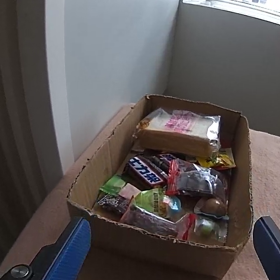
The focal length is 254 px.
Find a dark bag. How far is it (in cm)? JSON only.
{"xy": [197, 183], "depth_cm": 29.0}
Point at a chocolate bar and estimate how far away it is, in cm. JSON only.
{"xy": [146, 171], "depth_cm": 31.7}
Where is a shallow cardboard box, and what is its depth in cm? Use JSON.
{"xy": [234, 167], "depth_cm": 34.3}
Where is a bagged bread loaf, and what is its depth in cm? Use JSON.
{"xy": [179, 129], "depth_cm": 34.6}
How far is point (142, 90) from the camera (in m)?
0.63
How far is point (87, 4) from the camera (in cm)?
27.7
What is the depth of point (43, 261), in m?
0.08
